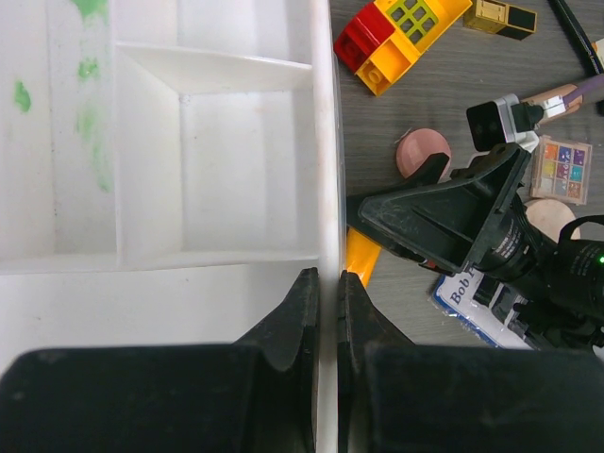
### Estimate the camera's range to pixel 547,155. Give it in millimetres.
About 439 mm

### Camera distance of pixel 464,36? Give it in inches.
About 16.7 in

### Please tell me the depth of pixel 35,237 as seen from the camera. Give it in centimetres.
About 22.3 cm

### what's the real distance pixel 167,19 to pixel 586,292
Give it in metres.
About 0.314 m

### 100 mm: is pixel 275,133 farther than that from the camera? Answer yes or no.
Yes

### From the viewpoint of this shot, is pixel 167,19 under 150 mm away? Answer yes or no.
No

